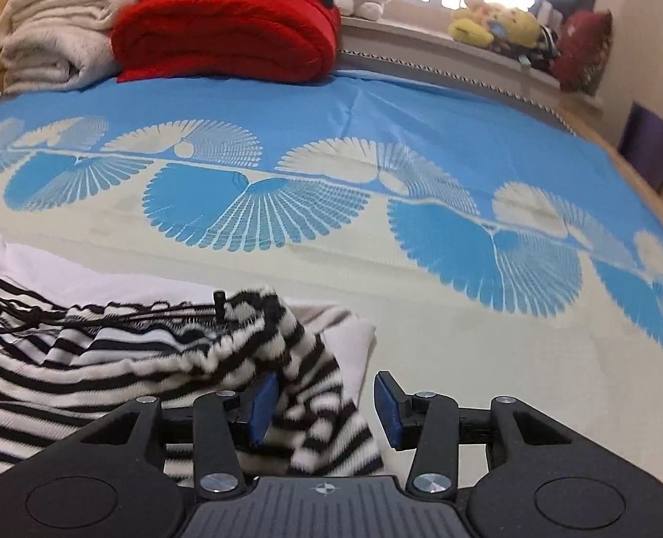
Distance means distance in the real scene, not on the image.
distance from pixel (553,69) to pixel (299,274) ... 138.9 cm.
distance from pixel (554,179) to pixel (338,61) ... 74.6 cm.
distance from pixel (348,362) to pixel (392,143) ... 42.7 cm.
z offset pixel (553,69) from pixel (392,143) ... 47.9 cm.
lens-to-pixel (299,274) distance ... 32.5 cm.
